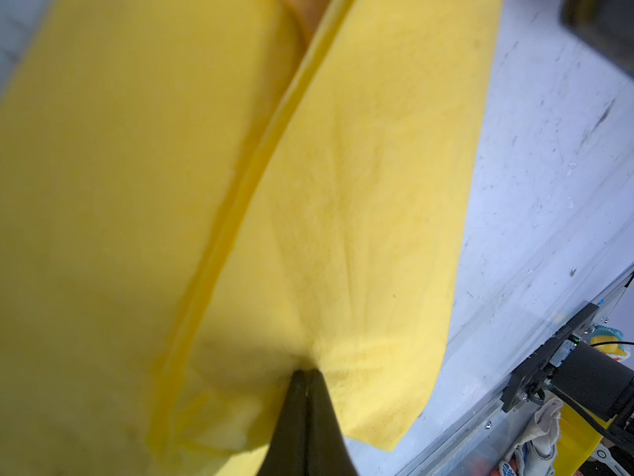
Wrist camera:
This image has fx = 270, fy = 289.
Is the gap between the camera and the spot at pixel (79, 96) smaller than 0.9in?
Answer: No.
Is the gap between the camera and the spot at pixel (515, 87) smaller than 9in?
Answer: Yes.
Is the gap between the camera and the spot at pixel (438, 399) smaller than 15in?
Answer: Yes.
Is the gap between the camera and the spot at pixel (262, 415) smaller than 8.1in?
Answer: Yes.
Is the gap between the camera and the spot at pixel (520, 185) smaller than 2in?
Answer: No.
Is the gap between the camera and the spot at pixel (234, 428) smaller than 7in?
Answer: Yes.
